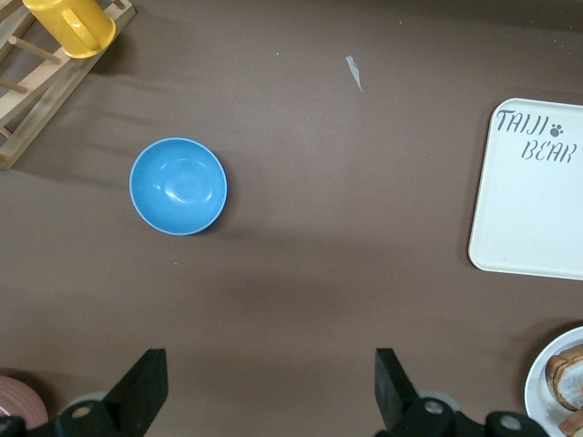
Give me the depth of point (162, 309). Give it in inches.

22 inches

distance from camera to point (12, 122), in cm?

52 centimeters

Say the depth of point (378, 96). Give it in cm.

53 centimeters

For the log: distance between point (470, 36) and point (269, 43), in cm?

30 centimeters

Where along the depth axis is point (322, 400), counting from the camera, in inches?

23 inches

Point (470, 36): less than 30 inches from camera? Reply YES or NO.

YES

